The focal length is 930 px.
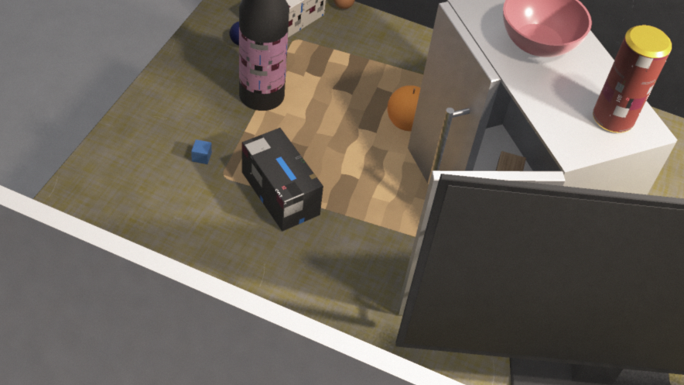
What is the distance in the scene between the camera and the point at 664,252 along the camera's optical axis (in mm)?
1005

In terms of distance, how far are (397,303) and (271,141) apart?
12.08 inches

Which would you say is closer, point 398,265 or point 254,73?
point 398,265

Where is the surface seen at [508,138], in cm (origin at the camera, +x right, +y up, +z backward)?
(27.5, 8.9, -153.6)

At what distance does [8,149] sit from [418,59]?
1.245 m

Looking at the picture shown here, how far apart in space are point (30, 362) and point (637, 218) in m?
0.798

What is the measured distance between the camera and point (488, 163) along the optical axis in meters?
1.497

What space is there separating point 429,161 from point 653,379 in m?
0.452

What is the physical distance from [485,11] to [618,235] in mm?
419

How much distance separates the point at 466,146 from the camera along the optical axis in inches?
51.17

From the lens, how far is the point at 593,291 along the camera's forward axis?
1071 millimetres

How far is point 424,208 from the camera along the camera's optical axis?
1.129m

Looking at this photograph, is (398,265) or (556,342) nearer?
(556,342)

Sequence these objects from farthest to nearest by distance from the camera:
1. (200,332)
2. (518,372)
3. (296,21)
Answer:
(296,21) → (518,372) → (200,332)

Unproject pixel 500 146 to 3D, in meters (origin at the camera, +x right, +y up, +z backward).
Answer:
(0.259, 0.075, -1.523)

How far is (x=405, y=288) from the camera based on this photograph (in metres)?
1.256

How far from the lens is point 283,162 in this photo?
137.5cm

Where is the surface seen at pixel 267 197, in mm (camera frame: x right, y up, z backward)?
(-111, -7, -1384)

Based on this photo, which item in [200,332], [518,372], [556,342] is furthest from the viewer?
[518,372]

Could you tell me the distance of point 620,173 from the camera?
1.152m

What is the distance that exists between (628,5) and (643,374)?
32.76 inches

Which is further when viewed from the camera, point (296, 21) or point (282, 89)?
point (296, 21)

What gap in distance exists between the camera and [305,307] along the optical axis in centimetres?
130.7
